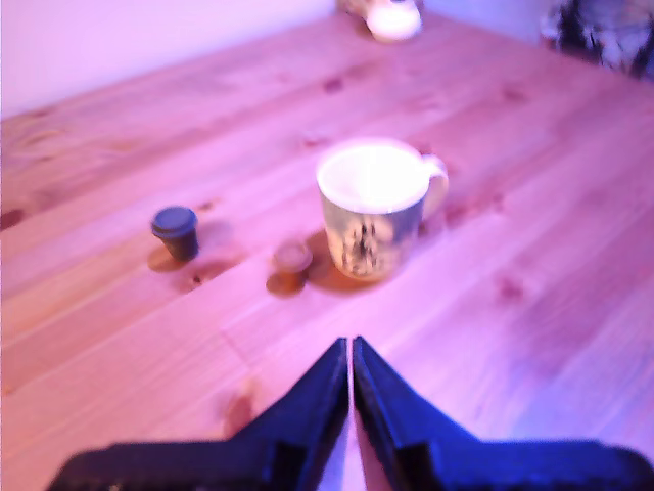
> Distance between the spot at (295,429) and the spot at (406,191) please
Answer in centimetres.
Looks like 31.2 centimetres.
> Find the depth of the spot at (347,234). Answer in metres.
The camera is 0.342 metres from the spot at (347,234).
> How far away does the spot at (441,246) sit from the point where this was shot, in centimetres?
Looks like 40.4 centimetres.
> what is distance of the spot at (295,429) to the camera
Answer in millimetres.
Its depth is about 80 millimetres.
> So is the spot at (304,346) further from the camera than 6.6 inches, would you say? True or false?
True.
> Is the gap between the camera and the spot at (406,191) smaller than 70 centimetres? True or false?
True.
